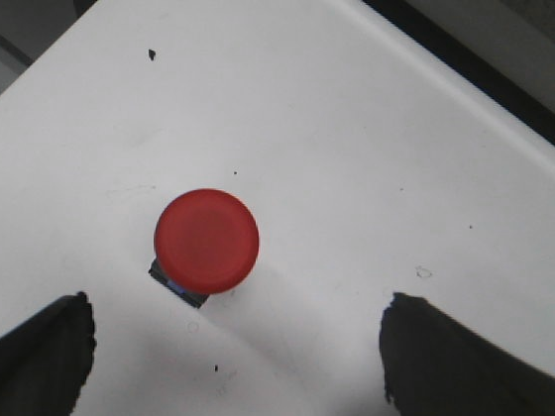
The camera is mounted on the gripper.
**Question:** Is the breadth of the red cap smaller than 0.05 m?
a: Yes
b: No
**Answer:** a: Yes

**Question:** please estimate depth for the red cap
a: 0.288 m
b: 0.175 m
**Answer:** b: 0.175 m

